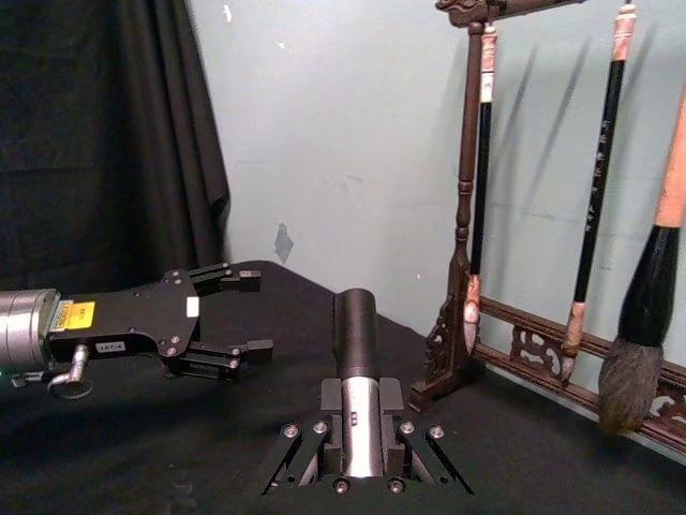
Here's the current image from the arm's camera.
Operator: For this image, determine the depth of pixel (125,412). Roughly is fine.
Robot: 0.40 m
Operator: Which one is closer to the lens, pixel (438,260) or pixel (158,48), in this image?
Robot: Pixel (438,260)
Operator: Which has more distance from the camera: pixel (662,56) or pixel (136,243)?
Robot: Pixel (136,243)
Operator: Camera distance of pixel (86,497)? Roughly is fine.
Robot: 0.31 m
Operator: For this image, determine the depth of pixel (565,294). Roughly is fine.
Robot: 0.37 m
